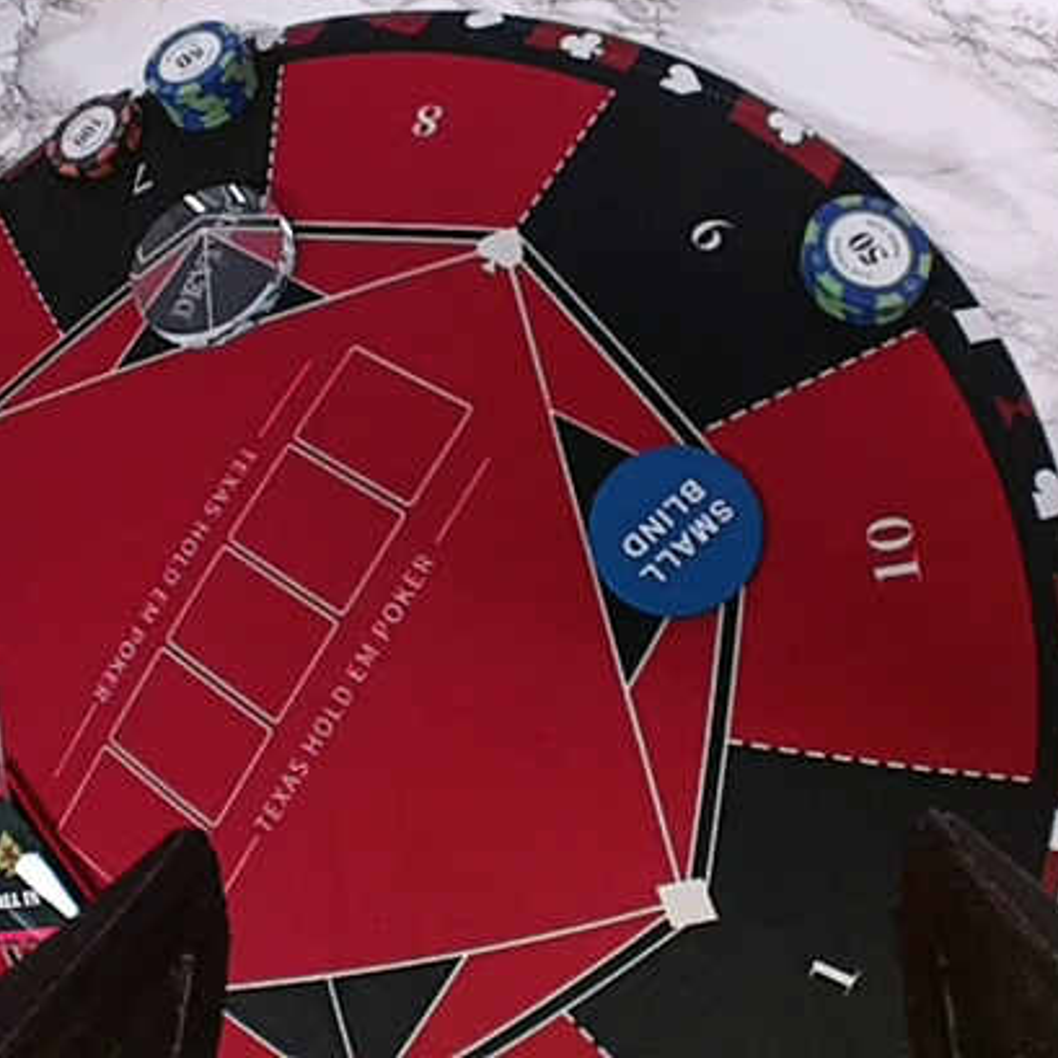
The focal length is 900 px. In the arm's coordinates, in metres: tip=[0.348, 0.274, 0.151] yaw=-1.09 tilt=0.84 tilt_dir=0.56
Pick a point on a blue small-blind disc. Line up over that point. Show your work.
Blue small-blind disc: pixel (676, 529)
Where the gripper would land: (608, 818)
Error right in the image: about 0.021 m
Error up in the image: about 0.078 m
Image right, in the arm's axes = (cos(yaw), sin(yaw)) = (cos(-1.09), sin(-1.09)) = (0.462, -0.887)
Image up, in the arm's axes = (-sin(yaw), cos(yaw)) = (0.887, 0.462)
Move = error right * image right + error up * image up = 0.021 * (0.462, -0.887) + 0.078 * (0.887, 0.462) = (0.079, 0.017) m
Target = tip + move = (0.348, 0.274) + (0.079, 0.017) = (0.427, 0.291) m
Length of the move = sqrt(0.079^2 + 0.017^2) = 0.081 m
Lined up before moving (within 0.02 m)? 0.081 >= 0.02, so no
